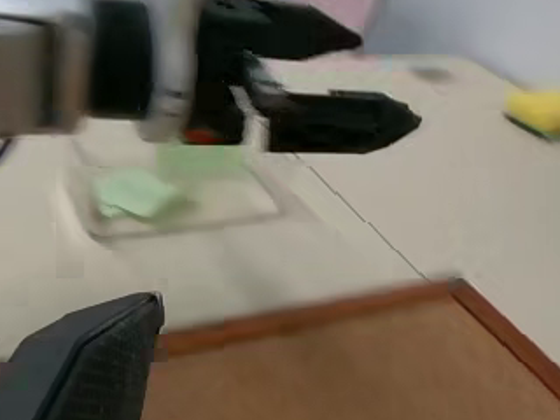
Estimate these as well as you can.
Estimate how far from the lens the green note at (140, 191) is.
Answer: It's roughly 47.4 centimetres from the lens.
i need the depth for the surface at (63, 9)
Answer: Roughly 24.3 centimetres.
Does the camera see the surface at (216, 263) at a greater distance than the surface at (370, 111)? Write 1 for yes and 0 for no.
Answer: 1
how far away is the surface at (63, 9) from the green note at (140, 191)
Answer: They're about 23.8 centimetres apart.
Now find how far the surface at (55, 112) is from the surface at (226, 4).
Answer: They're about 7.3 centimetres apart.
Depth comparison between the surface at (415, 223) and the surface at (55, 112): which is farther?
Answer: The surface at (415, 223) is farther.
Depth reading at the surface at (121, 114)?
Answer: I'd say 26.9 centimetres.
